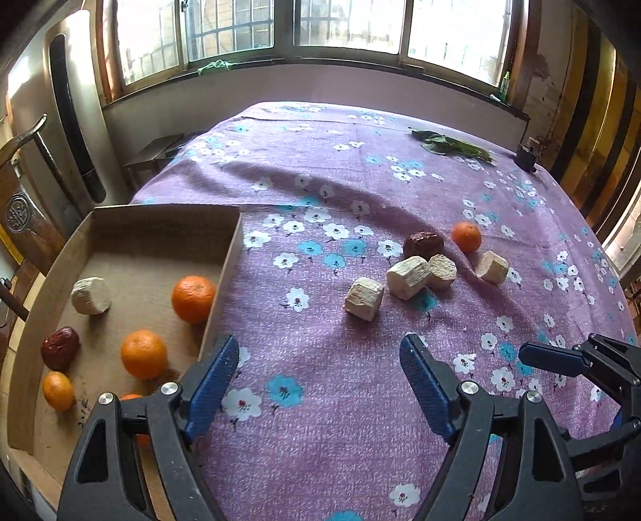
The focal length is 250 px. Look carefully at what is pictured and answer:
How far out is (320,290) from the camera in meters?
0.20

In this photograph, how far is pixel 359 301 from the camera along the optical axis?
0.551 ft

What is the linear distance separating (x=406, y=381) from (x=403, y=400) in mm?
14

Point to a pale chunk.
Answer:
(91,295)

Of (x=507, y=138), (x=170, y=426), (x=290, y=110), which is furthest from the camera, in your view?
(x=507, y=138)

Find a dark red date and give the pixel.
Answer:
(60,348)

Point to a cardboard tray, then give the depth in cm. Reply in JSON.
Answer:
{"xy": [230, 257], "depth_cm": 17.8}

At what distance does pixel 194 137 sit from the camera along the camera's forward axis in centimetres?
109.9

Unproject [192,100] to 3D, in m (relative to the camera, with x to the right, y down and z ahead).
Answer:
(-0.736, -0.974, 1.026)

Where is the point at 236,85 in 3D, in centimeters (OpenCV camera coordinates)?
(-43.9, -97.3, 97.1)

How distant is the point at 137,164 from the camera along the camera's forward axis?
99.6 centimetres

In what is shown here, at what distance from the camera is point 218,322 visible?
0.17 m

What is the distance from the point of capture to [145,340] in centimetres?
12.8

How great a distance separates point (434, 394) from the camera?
0.236 feet

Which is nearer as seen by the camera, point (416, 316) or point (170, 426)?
point (170, 426)

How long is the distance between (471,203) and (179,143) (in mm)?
1422

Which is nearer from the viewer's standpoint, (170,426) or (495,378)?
(170,426)

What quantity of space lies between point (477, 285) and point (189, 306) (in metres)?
0.25

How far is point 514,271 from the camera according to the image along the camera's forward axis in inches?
8.63

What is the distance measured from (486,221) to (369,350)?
24.7 centimetres
